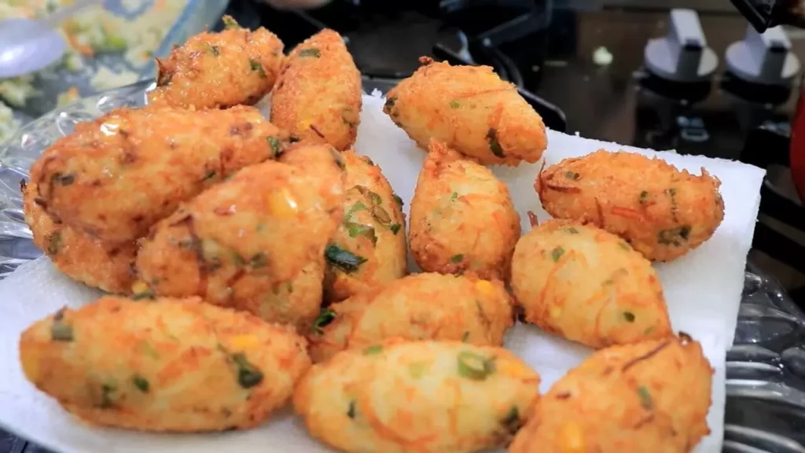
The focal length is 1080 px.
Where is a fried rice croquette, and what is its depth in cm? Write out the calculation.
Pixel: (164, 364)
Endpoints: (20, 355), (302, 371)
Apparent size = sqrt((302 - 20)**2 + (371 - 355)**2) = 282 px
Actual size ~ 7.7 cm
Depth = focal length * actual size / apparent size = 1080 * 7.7 / 282 = 29.5 cm
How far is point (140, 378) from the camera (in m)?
0.289
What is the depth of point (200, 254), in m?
0.304
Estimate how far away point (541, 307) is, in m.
0.325
